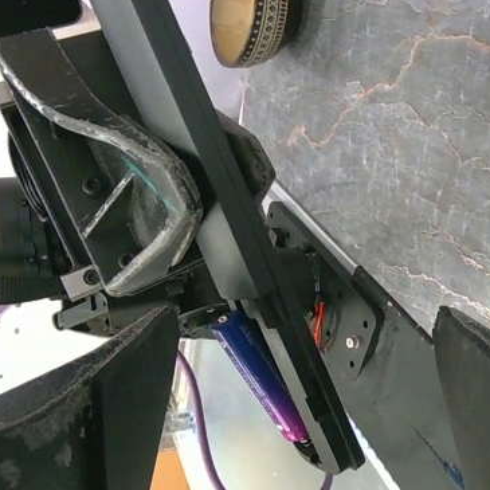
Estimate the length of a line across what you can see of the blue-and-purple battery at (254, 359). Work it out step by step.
Actual size ≈ 4.3 cm
Endpoints: (227, 316), (306, 439)
Apparent size = √((306 − 227)² + (439 − 316)²) = 146 px
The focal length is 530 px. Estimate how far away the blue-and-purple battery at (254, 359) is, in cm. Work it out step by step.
Depth = focal length × actual size ÷ apparent size = 530 × 4.3 ÷ 146 = 15.6 cm
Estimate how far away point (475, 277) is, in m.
0.317
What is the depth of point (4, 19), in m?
0.206
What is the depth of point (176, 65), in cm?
12.4
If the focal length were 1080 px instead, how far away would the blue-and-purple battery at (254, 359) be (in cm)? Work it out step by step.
Depth = focal length × actual size ÷ apparent size = 1080 × 4.3 ÷ 146 = 31.8 cm
